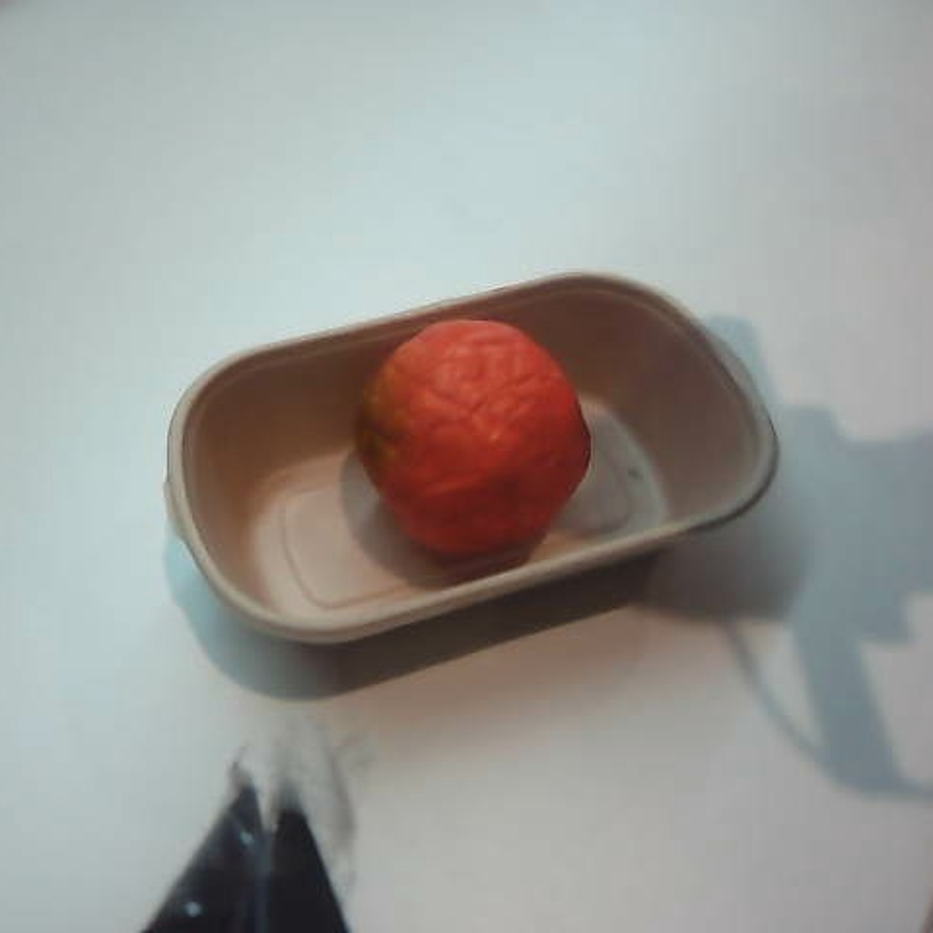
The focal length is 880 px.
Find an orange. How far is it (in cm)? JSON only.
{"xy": [473, 438], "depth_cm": 26.0}
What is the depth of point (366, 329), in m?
0.306
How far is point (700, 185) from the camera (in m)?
0.421
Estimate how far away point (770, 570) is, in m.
0.306
